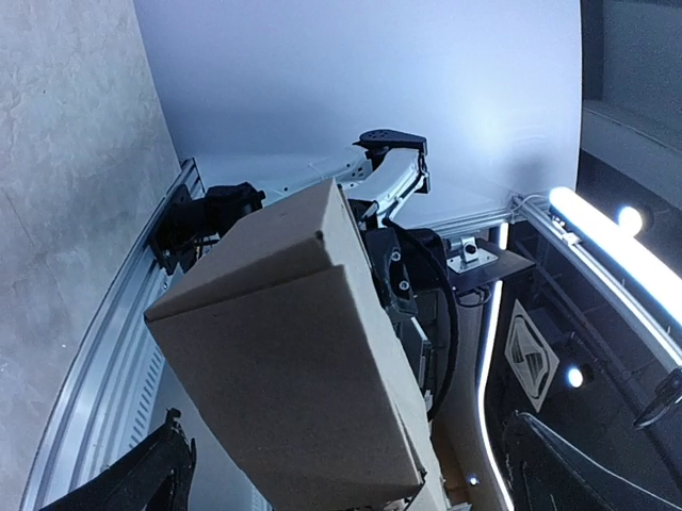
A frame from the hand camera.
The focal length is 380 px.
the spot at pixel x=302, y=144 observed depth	73.1 centimetres.
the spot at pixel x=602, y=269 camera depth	59.8 centimetres.
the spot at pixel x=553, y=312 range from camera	331.5 centimetres.
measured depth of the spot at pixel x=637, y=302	50.5 centimetres.
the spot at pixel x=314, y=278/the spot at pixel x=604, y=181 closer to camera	The spot at pixel x=314, y=278.
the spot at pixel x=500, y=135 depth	78.4 centimetres.
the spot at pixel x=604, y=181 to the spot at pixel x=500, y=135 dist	267.9 centimetres.
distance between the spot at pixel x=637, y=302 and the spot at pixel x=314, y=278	66.5 centimetres.
